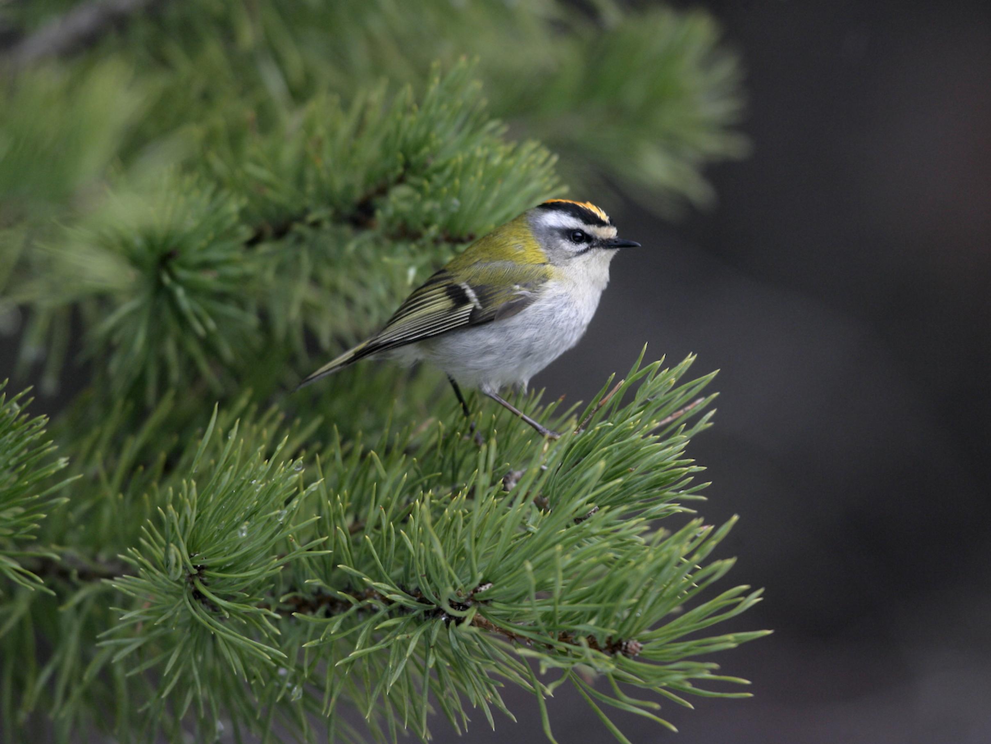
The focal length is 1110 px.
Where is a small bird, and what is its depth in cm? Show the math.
Location: (502, 303)
Opposite edges: (299, 386), (614, 234)
Size in pixels = sqrt((614 - 299)**2 + (386 - 234)**2) = 350 px
True size ~ 8.8 cm
Depth = focal length * true size / size in pixels = 1110 * 8.8 / 350 = 27.9 cm
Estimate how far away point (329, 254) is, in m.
0.231
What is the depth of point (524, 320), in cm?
27.8
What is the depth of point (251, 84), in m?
0.270
